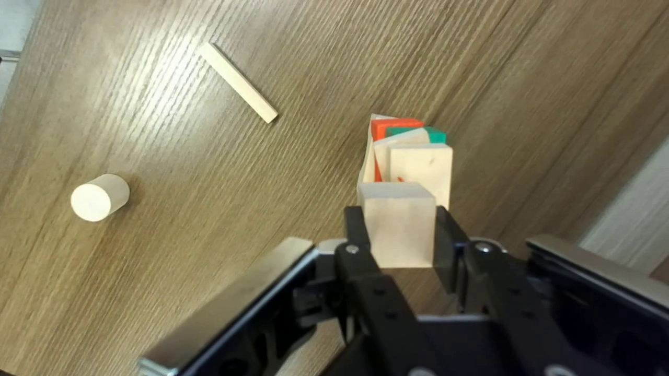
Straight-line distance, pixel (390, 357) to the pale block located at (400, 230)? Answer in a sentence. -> As the crow flies, pixel (390, 357) to the pale block located at (400, 230) is 93 millimeters.
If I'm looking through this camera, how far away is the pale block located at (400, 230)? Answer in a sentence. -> Judging by eye, the pale block located at (400, 230) is 163 millimeters from the camera.
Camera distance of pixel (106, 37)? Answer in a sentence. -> From the lens, pixel (106, 37) is about 277 millimeters away.
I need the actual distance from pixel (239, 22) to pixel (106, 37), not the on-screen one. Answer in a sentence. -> Measured point to point, pixel (239, 22) and pixel (106, 37) are 97 millimeters apart.
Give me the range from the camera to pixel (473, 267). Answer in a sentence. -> In this image, the depth of pixel (473, 267) is roughly 115 millimeters.
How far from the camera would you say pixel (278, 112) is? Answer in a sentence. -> The depth of pixel (278, 112) is 295 millimeters.
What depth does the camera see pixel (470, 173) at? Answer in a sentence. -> The camera depth at pixel (470, 173) is 314 millimeters.
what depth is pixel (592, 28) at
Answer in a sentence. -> Judging by eye, pixel (592, 28) is 283 millimeters from the camera.
